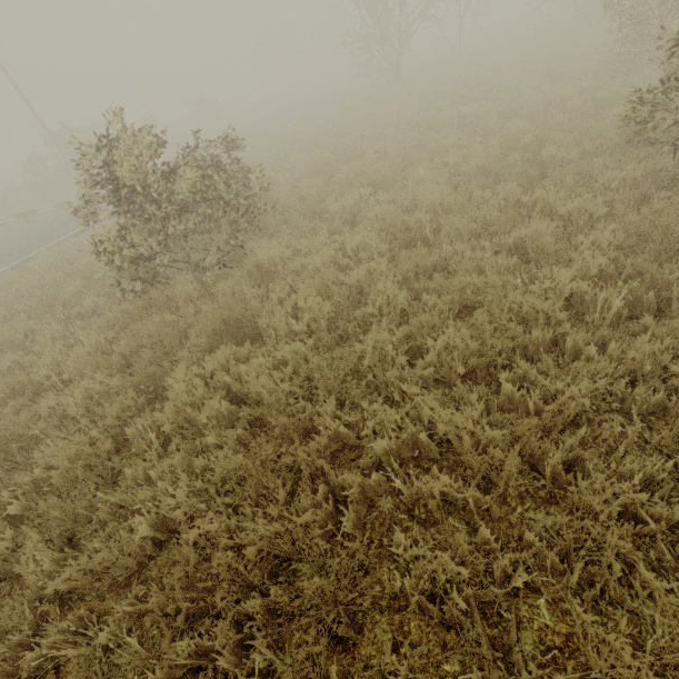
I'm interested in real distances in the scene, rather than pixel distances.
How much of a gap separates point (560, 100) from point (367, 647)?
11.1m

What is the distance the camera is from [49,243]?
12813mm

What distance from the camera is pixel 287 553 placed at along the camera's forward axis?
8.95ft

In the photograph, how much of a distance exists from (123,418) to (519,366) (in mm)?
4462

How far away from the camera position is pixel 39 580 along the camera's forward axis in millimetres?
2949

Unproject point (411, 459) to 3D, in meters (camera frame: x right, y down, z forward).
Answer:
(0.65, 1.09, 3.21)

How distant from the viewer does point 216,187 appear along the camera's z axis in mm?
6505

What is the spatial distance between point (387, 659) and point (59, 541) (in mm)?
3081

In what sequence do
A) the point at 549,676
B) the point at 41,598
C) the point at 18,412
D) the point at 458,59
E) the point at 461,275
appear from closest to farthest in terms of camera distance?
the point at 549,676 → the point at 41,598 → the point at 461,275 → the point at 18,412 → the point at 458,59

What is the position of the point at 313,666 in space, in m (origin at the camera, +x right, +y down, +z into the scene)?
(-0.17, 2.12, 2.29)

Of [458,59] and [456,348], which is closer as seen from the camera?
[456,348]

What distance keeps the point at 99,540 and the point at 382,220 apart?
621 centimetres

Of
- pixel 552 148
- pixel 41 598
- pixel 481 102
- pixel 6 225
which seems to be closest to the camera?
pixel 41 598

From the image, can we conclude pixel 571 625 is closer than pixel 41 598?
Yes

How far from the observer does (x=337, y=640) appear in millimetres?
2359

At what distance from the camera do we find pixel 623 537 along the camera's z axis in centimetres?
228

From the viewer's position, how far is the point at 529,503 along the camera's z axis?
2.68m

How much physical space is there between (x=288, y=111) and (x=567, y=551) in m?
29.6

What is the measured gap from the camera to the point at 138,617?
2798 mm

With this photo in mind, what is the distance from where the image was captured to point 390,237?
6.31m

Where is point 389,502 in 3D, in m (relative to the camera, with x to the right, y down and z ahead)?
(0.41, 1.35, 2.92)

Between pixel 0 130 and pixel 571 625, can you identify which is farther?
pixel 0 130

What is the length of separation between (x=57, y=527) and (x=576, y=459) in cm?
458
